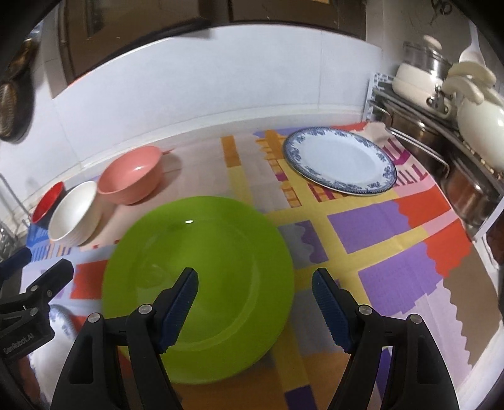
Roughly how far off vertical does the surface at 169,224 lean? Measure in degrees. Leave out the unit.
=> 66
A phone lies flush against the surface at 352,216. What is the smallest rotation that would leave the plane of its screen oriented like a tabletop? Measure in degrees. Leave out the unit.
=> 0
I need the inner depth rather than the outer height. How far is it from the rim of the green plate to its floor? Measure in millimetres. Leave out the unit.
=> 17
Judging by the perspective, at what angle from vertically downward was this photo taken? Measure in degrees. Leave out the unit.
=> 43
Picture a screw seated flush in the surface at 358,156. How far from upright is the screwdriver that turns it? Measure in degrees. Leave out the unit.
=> 2
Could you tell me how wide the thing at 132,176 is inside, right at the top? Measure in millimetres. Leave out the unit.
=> 121
